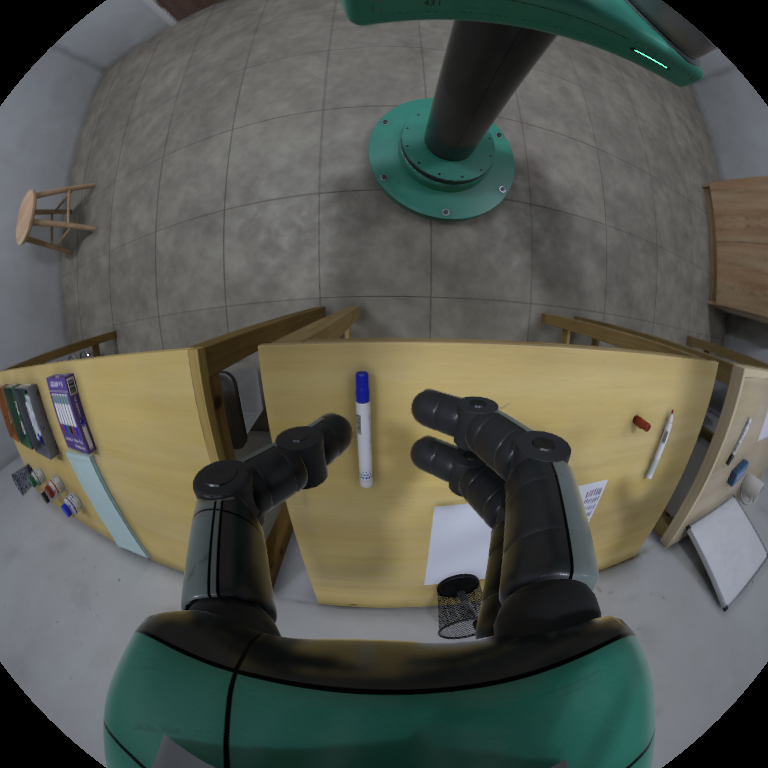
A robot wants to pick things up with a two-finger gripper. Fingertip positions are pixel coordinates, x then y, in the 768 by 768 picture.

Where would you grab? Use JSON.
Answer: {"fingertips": [[348, 431], [380, 432]]}

